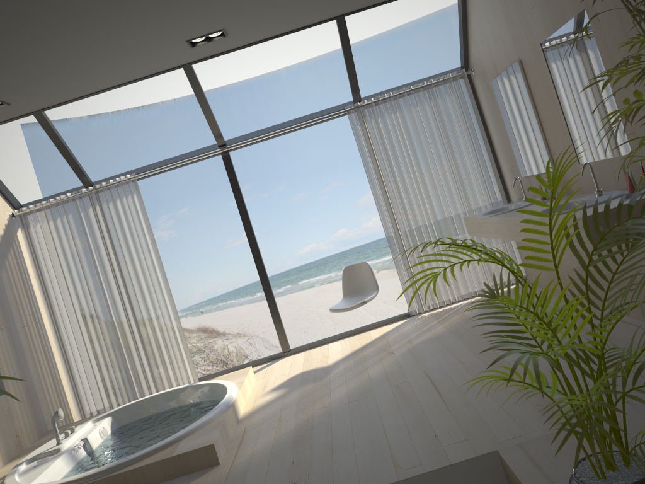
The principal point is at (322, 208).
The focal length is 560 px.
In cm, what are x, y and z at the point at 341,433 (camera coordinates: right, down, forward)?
(11, 124, 307)

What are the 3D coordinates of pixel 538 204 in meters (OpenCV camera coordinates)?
(0.58, -0.01, 1.49)

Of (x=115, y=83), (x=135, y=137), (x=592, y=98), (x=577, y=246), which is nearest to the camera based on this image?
(x=577, y=246)

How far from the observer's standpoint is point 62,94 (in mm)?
4546

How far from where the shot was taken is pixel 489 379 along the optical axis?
3.16m

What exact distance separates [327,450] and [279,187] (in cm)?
1295

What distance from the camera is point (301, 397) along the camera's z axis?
3.91m

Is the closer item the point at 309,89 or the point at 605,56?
the point at 605,56

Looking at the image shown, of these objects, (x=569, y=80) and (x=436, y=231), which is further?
(x=436, y=231)

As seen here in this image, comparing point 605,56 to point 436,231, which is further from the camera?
point 436,231

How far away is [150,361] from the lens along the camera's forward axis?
17.2ft

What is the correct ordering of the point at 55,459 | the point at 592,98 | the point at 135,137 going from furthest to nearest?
the point at 135,137 → the point at 55,459 → the point at 592,98

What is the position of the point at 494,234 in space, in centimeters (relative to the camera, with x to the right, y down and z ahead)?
(134, 20, 434)

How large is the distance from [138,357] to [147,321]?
36 cm

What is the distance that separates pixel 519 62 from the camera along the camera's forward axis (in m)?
4.18

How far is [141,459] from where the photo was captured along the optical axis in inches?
129

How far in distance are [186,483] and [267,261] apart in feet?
41.0

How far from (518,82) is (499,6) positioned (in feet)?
1.96

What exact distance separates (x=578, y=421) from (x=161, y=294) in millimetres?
4446

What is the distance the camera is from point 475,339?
13.1 feet

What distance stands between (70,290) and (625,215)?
15.3ft

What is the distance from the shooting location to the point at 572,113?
367 centimetres

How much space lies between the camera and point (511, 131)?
15.5 ft
